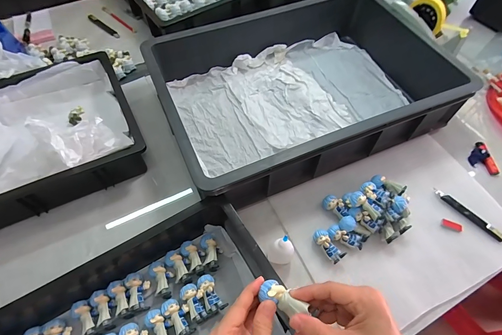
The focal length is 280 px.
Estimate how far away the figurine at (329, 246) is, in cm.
49.5
